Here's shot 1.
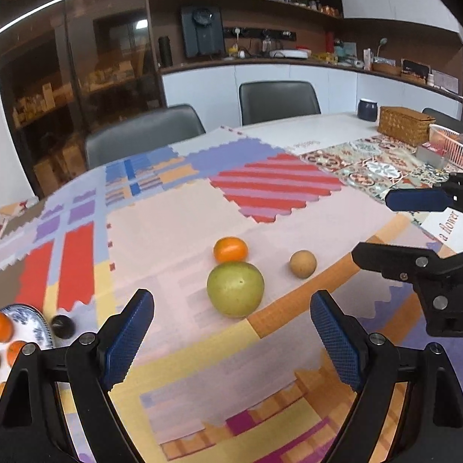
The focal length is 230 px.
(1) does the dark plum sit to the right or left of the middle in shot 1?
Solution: left
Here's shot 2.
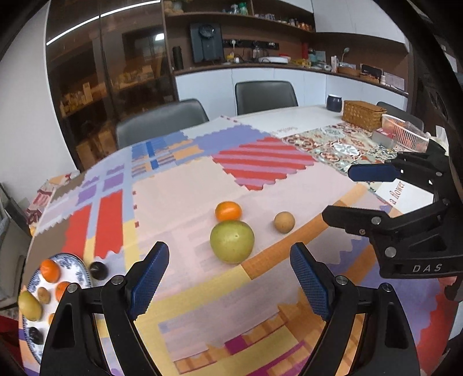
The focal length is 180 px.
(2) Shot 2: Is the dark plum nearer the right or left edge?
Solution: left
